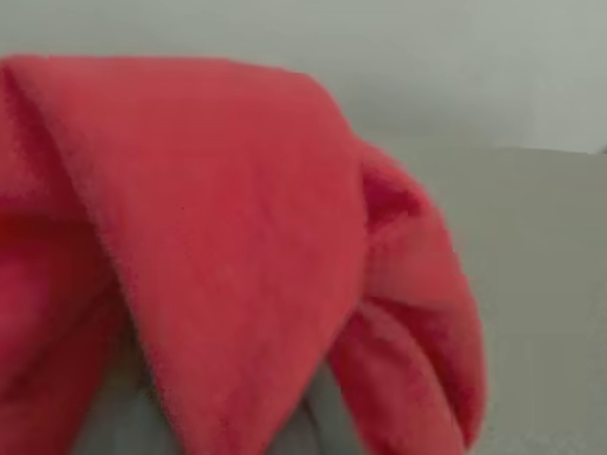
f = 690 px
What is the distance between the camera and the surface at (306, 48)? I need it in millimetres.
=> 611
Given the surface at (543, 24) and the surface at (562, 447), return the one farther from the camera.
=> surface at (543, 24)
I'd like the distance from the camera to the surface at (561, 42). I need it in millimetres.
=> 742
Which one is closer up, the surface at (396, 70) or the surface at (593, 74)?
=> surface at (396, 70)
